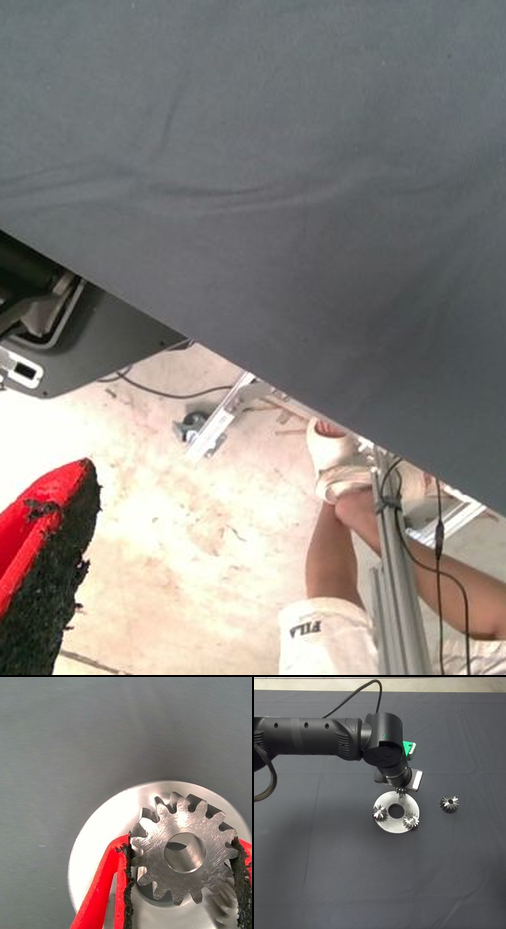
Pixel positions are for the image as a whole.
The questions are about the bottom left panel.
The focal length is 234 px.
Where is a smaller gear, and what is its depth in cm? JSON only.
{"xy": [184, 850], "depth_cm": 9.6}
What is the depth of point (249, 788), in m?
0.183
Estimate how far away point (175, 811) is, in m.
0.086
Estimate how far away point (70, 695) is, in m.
0.154
